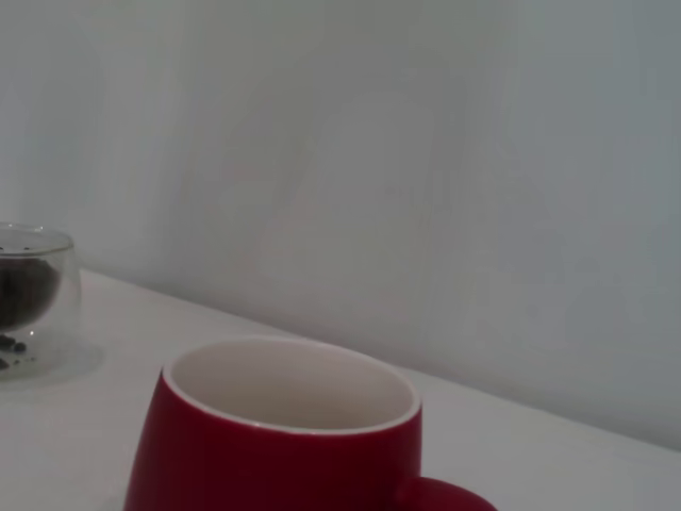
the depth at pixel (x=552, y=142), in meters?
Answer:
0.441 meters.
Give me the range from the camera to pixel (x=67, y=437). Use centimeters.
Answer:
30.9 centimeters.
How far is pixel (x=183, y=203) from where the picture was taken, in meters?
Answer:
0.574 meters.
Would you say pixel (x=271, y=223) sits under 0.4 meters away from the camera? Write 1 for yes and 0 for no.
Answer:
0
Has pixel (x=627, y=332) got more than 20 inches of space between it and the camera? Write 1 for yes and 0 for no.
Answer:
0
